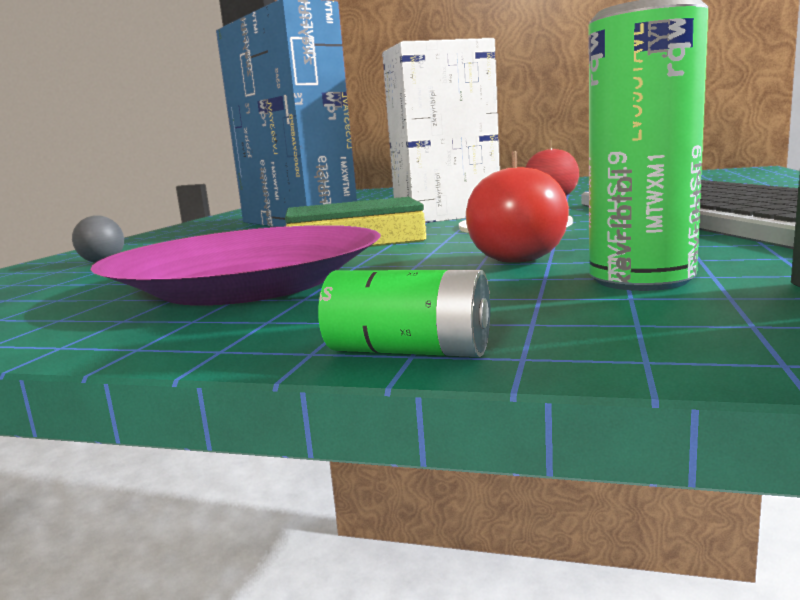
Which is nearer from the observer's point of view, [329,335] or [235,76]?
[329,335]

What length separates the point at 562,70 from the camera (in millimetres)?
959

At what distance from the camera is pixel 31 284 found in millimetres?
461

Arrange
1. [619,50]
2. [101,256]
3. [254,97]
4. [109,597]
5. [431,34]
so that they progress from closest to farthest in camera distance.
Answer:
[619,50]
[101,256]
[254,97]
[431,34]
[109,597]

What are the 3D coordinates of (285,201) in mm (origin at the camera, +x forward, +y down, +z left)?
(645, -101, 118)

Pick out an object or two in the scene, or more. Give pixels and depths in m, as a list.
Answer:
- battery (406,311): 0.230 m
- sponge (370,214): 0.496 m

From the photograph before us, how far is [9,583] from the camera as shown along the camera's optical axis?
124.6 centimetres

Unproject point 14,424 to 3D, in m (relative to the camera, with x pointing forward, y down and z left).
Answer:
(0.269, 0.053, 0.166)

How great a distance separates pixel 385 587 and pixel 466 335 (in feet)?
3.479

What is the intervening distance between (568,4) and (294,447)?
0.905m

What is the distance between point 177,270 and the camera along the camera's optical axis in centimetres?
42.6

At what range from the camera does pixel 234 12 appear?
1.612 meters

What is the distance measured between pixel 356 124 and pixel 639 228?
83.5cm

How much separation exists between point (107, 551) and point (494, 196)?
1.306 metres

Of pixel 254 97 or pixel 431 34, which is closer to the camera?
pixel 254 97

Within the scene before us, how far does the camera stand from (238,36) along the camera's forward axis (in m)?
0.650

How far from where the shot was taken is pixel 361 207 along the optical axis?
1.667 feet

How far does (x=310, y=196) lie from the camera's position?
2.009ft
